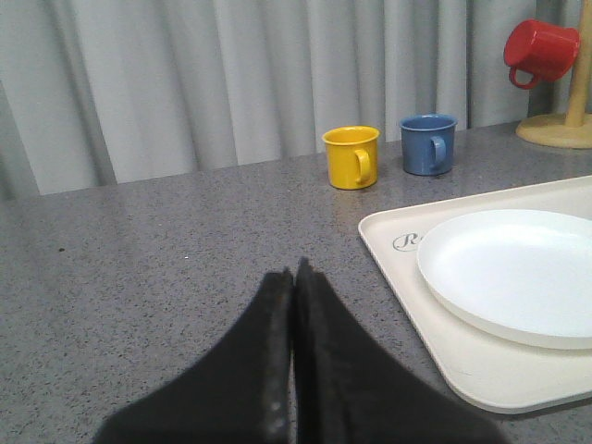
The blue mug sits 0.606 m from the camera.
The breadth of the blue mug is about 0.066 m.
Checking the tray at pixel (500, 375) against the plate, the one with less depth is the tray.
